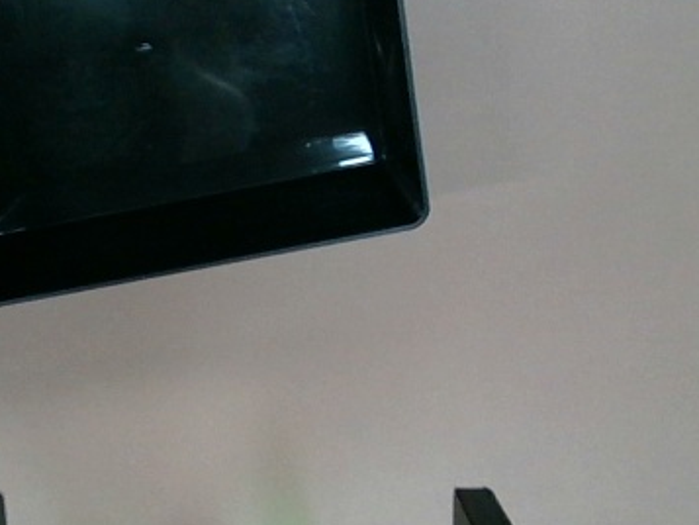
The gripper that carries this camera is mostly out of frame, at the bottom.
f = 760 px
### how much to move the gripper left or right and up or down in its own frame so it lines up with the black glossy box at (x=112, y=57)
left by 9.9 cm / up by 13.2 cm

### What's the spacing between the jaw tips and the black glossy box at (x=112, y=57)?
39.8 cm

